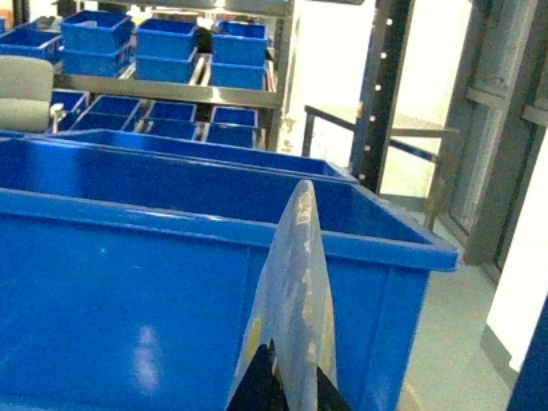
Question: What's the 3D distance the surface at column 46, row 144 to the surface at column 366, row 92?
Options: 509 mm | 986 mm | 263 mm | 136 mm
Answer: 509 mm

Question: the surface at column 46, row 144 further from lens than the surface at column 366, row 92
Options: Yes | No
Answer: No

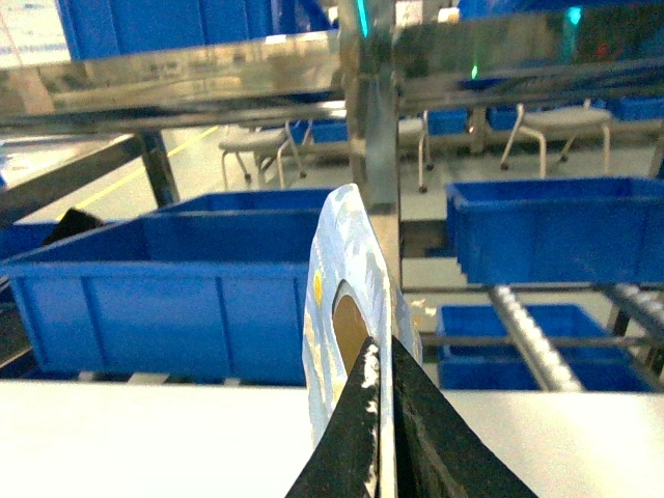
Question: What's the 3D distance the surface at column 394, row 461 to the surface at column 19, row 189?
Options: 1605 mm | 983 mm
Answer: 983 mm

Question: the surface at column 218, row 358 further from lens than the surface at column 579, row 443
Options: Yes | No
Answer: Yes

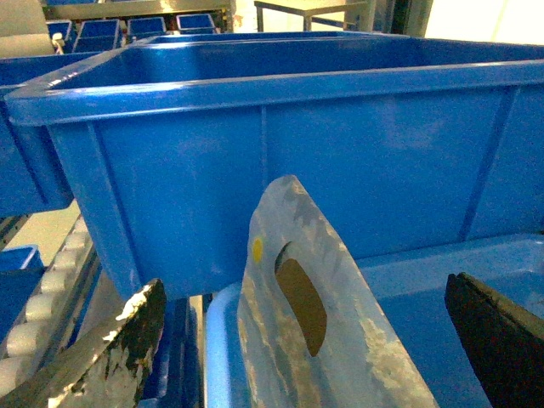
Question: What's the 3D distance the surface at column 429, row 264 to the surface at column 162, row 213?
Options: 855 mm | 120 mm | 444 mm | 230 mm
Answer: 230 mm

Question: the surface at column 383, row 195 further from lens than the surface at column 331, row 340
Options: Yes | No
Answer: Yes

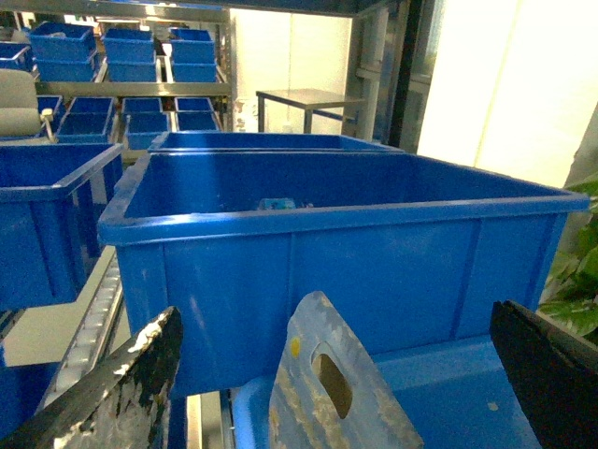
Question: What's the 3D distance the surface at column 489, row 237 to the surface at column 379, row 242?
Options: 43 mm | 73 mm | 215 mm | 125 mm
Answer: 125 mm

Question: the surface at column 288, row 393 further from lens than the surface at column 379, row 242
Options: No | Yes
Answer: No

